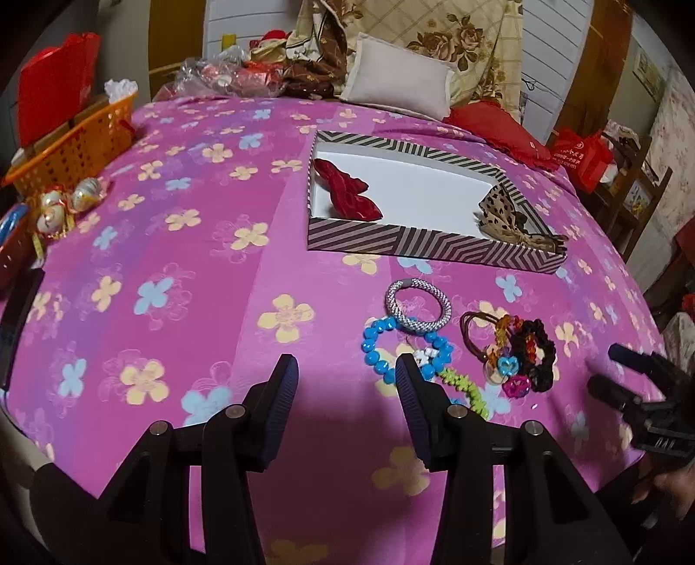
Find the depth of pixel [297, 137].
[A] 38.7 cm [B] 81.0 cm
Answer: [A] 38.7 cm
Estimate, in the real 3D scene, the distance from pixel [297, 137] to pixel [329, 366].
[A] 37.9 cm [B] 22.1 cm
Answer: [A] 37.9 cm
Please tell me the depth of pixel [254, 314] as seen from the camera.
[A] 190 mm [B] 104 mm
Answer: [A] 190 mm
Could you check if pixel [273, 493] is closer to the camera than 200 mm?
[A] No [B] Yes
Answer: [B] Yes
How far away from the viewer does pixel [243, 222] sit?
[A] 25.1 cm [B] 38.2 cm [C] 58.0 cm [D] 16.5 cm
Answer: [A] 25.1 cm
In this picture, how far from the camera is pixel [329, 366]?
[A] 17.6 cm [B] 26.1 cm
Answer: [A] 17.6 cm
